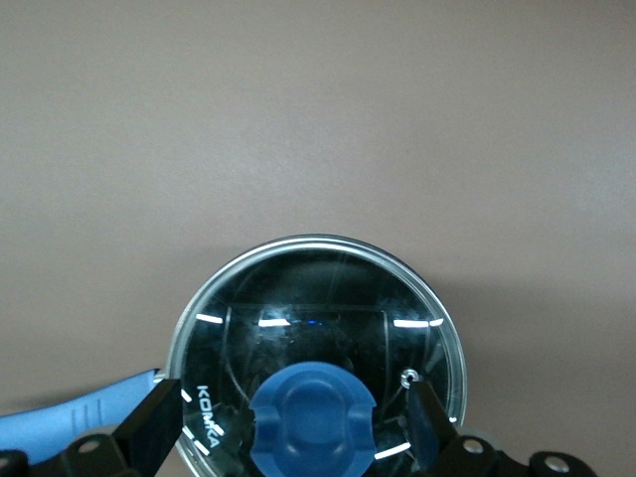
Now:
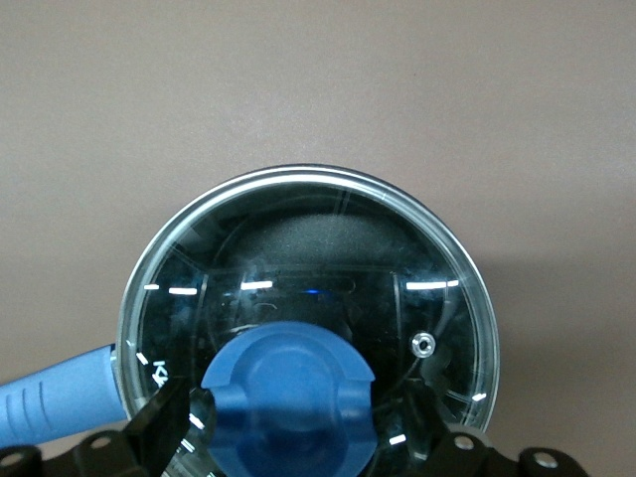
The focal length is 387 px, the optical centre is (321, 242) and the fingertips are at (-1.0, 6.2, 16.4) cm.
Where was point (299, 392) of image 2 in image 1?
[319, 414]
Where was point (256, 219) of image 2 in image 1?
[274, 268]
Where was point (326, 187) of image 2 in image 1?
[333, 251]
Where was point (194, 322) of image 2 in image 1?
[233, 355]
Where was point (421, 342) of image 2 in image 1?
[408, 376]
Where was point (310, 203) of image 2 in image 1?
[318, 257]
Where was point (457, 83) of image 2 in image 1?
[441, 159]
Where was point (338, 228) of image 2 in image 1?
[339, 277]
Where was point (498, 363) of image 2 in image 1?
[465, 391]
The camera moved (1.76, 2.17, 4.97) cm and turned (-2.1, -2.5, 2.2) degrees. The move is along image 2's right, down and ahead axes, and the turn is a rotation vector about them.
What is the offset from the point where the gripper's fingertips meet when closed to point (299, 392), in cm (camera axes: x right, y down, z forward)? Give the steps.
Same point in image 1: (319, 414)
Lens distortion: small
Without the rotation = (319, 414) rotated by (2.1, 2.5, -2.2) degrees = (342, 397)
Parallax in x = 342 - 299 = 43 px
Pixels from centre = 342 - 321 = 21 px
Depth = (focal length * move right - pixels from centre * move ahead) / parallax = (387 * 1.76 - 21 * 4.97) / 43 = (681.12 - 104.37) / 43 = 576.75 / 43 = 13.4 cm
Right of the camera = (x - centre x) * depth / focal length = (299 - 321) * 13.4 / 387 = -0.8 cm
Down from the camera = (y - centre y) * depth / focal length = (392 - 242) * 13.4 / 387 = 5.2 cm
From the fingertips = (right, down, depth) - fingertips = (-0.8, 5.2, 13.4) - (-1.0, 6.2, 16.4) = (0.2, -1.0, -3.0) cm
If I closed now, would that point be between the fingertips? maybe
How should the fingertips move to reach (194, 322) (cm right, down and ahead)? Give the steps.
Same point in image 1: (233, 355)
Lens distortion: small
Without the rotation = (233, 355) rotated by (2.1, 2.5, -2.2) degrees = (255, 342)
Parallax in x = 255 - 194 = 61 px
Pixels from centre = 255 - 321 = -66 px
Depth = (focal length * move right - pixels from centre * move ahead) / parallax = (387 * 1.76 - (-66) * 4.97) / 61 = (681.12 - (-328.02)) / 61 = 1009.14 / 61 = 16.5 cm
Right of the camera = (x - centre x) * depth / focal length = (194 - 321) * 16.5 / 387 = -5.4 cm
Down from the camera = (y - centre y) * depth / focal length = (322 - 242) * 16.5 / 387 = 3.4 cm
From the fingertips = (right, down, depth) - fingertips = (-5.4, 3.4, 16.5) - (-1.0, 6.2, 16.4) = (-4.4, -2.8, 0.1) cm
If I closed now, would that point be between the fingertips? no
